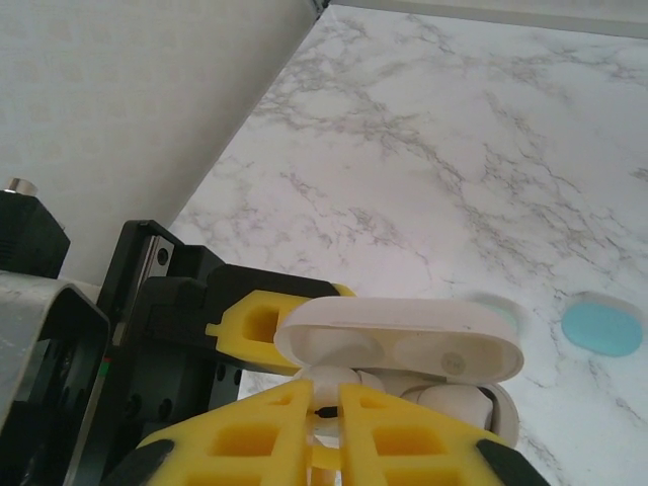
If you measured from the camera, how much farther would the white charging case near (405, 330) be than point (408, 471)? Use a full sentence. The extra depth of the white charging case near (405, 330) over point (408, 471) is 3.8 centimetres.
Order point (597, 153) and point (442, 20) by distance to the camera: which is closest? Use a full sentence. Checking point (597, 153) against point (442, 20), the one with less depth is point (597, 153).
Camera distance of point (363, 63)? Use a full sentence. The camera sees point (363, 63) at a depth of 63.1 centimetres.
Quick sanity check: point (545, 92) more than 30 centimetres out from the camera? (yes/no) Yes.
